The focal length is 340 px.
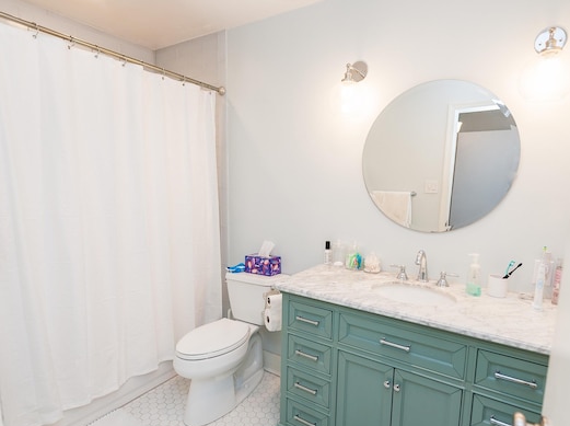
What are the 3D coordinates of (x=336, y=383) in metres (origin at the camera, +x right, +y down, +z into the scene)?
(0.24, 0.81, 1.57)

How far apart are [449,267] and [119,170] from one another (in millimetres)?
1866

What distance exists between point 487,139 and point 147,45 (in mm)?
2524

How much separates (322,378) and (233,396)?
0.75m

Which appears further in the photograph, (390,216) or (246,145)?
(246,145)

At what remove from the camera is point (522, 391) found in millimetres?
1171

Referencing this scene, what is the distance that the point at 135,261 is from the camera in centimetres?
195

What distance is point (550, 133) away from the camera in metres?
1.58

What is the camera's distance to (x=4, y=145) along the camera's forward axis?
1.41 m

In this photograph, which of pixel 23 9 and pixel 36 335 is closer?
pixel 36 335

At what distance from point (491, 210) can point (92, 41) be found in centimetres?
273

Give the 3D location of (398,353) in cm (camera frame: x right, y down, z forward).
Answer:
(47, 58, 140)

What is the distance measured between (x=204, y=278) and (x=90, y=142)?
1211mm

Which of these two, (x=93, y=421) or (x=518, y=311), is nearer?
(x=518, y=311)

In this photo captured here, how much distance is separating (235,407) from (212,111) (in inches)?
79.1

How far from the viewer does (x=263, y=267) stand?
90.0 inches

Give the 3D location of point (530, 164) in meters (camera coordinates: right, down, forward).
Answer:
(1.11, -0.21, 1.62)

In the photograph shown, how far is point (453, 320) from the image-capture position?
130 centimetres

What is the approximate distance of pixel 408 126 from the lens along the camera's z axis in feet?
6.19

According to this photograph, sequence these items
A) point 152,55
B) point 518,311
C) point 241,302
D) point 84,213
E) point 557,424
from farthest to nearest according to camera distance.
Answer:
point 152,55
point 241,302
point 84,213
point 518,311
point 557,424

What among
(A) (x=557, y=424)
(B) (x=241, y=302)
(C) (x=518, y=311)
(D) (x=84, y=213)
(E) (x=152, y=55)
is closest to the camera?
(A) (x=557, y=424)

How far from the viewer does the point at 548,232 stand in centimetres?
158

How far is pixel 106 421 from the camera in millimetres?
1842
